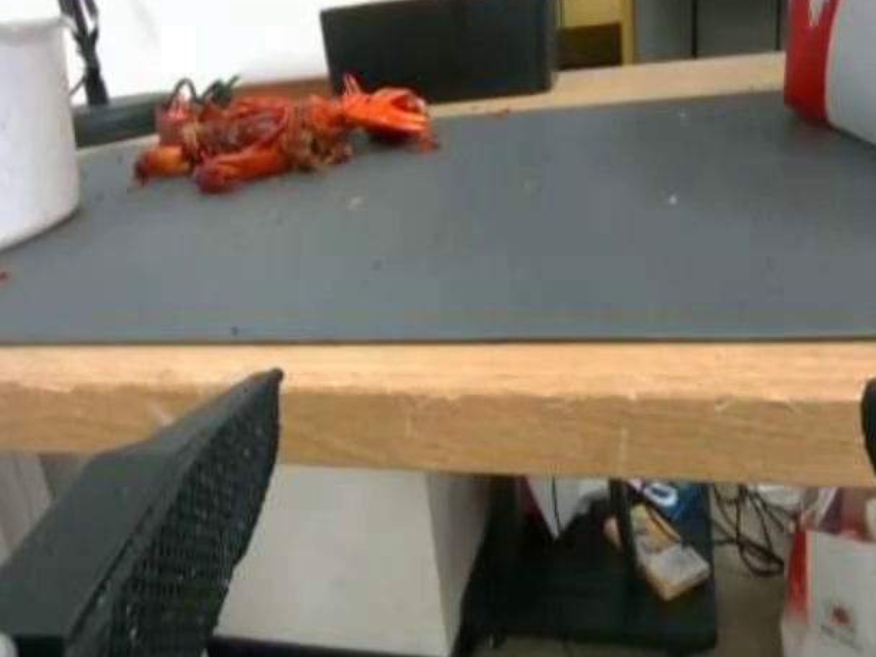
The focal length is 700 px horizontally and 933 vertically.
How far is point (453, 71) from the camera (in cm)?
70.5
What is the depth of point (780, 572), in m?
1.306
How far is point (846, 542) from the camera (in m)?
0.905
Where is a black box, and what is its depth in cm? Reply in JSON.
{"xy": [437, 39], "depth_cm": 69.8}
